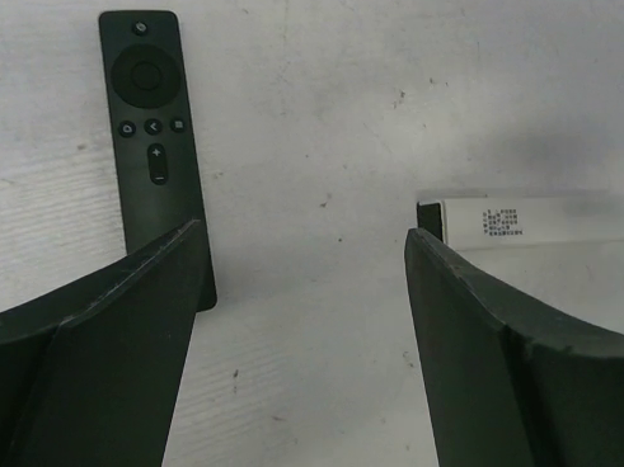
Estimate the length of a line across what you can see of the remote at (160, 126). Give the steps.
Actual span: about 3.6 cm
Edges: (113, 133), (191, 123)
Span in the image = sqrt((191 - 113)^2 + (133 - 123)^2) = 79 px
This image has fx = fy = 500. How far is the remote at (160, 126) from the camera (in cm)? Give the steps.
Depth = focal length * actual span / span in the image = 500 * 3.6 / 79 = 22.8 cm
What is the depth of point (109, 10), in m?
0.250
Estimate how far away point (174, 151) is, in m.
0.241
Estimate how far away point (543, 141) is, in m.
0.335
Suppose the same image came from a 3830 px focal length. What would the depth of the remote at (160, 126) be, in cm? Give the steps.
Depth = focal length * actual span / span in the image = 3830 * 3.6 / 79 = 174.5 cm
